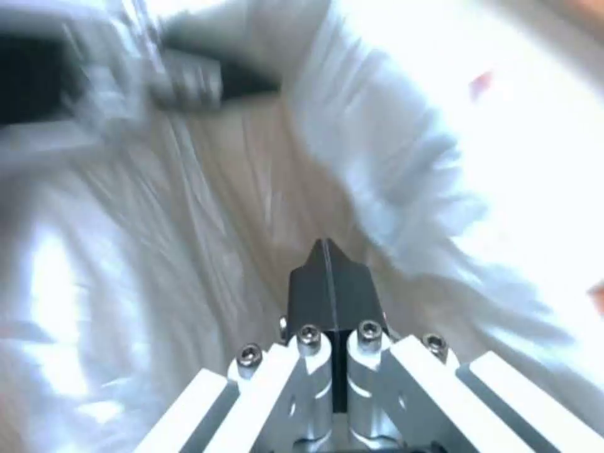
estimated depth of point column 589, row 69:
17.7 cm.
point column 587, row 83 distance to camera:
18.0 cm.
